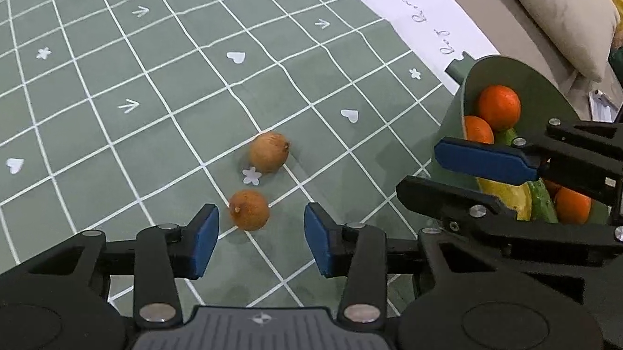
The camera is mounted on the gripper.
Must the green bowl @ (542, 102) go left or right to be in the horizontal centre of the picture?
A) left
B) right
A
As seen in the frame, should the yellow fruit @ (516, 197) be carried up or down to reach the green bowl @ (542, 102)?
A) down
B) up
B
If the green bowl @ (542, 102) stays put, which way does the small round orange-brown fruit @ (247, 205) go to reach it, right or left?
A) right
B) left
A
